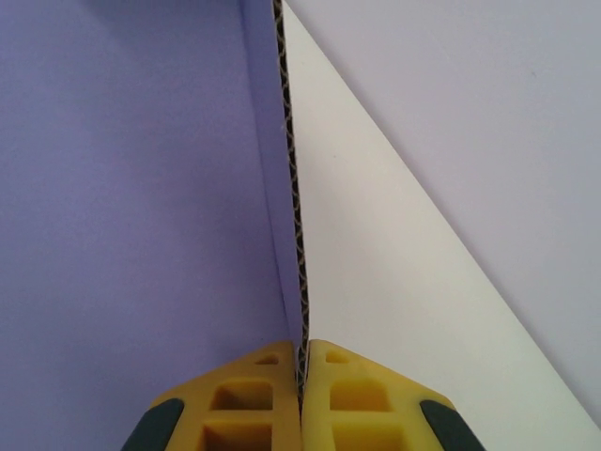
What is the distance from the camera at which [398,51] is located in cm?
42.3

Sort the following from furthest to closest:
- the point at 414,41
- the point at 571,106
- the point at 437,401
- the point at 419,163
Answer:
the point at 419,163
the point at 414,41
the point at 571,106
the point at 437,401

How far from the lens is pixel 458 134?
16.82 inches

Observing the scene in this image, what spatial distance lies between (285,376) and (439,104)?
0.422 metres

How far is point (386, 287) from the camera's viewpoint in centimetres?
37.7

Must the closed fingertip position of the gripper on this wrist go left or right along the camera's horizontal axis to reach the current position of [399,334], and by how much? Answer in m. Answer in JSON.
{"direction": "right", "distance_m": 0.095}

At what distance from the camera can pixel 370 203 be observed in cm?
41.5

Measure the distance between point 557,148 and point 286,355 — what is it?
406 mm

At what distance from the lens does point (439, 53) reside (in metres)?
0.395

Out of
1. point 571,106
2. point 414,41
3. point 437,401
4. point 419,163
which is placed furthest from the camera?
point 419,163

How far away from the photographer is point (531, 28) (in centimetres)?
33.6

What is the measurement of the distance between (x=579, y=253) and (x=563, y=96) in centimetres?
17.9

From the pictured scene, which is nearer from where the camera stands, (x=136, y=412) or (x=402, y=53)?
(x=136, y=412)

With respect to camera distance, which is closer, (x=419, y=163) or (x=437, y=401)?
(x=437, y=401)

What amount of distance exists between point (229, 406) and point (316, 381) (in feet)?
0.060

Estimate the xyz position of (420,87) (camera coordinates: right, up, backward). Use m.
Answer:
(0.138, 0.160, -0.428)

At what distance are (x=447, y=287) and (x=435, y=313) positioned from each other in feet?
0.151

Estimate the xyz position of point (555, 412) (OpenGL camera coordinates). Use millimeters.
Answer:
(313, -233, -450)

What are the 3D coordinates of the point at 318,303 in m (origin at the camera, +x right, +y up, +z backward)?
(0.014, -0.069, -0.325)

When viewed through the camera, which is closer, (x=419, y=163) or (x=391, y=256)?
(x=391, y=256)

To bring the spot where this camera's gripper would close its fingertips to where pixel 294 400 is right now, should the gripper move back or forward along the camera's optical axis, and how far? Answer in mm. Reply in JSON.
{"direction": "back", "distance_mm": 29}

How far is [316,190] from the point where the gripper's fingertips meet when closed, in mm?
293

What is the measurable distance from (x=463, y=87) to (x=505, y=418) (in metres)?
0.365

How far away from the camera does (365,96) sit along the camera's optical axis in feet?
1.575

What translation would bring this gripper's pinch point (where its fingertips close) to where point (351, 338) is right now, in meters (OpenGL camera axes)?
(0.043, -0.066, -0.235)

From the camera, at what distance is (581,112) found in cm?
34.4

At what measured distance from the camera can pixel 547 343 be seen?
0.490m
